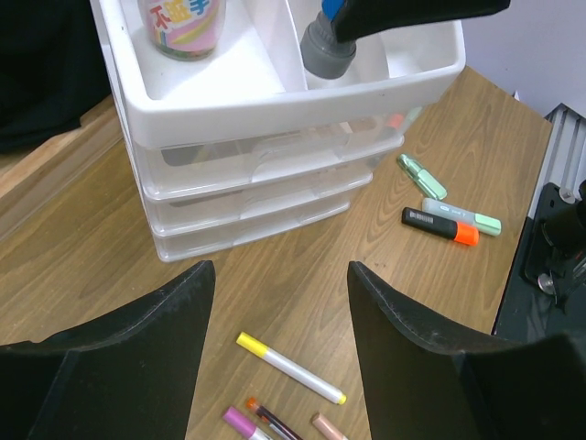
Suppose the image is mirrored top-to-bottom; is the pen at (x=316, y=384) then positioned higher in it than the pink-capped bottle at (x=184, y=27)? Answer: Yes
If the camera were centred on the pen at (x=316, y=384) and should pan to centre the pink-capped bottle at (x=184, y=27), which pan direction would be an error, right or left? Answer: Right
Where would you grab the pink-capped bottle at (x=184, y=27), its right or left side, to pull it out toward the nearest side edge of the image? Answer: Left
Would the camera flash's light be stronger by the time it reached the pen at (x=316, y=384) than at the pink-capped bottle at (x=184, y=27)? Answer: No
